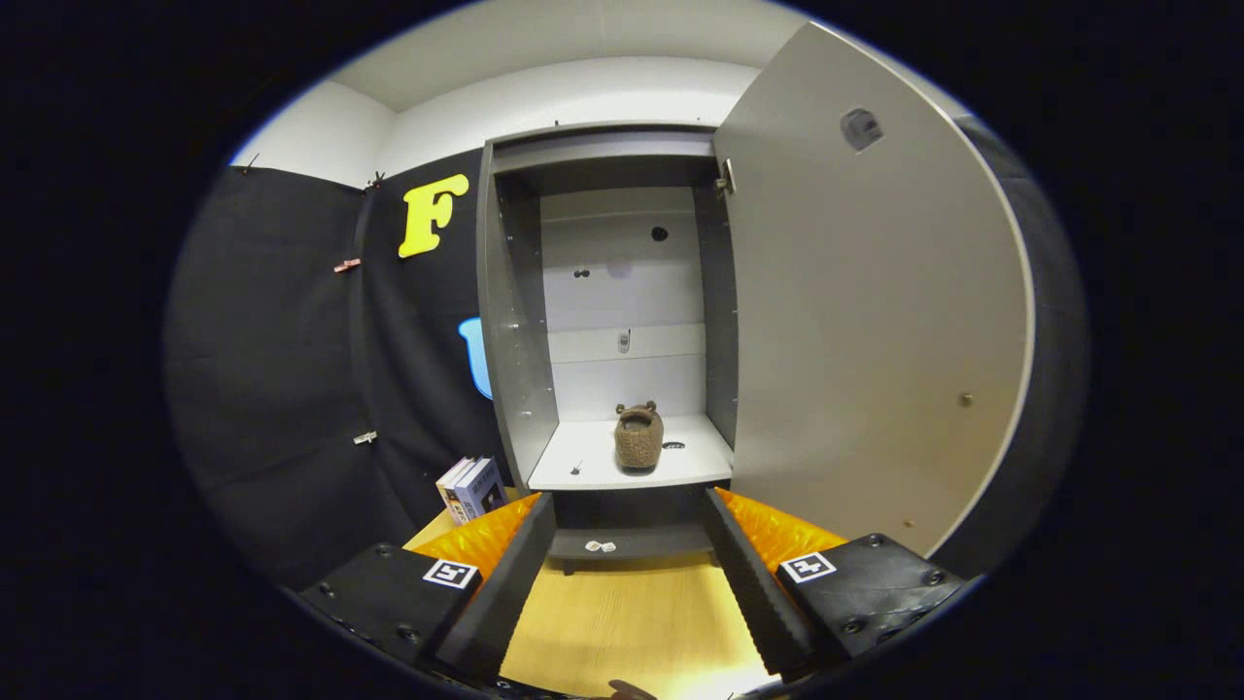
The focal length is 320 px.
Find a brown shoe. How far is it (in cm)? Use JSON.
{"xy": [639, 437], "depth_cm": 46.8}
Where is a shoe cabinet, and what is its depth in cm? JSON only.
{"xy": [510, 320], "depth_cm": 45.2}
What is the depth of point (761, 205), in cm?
29.0
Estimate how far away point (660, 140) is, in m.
0.377
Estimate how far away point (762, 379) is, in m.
0.350
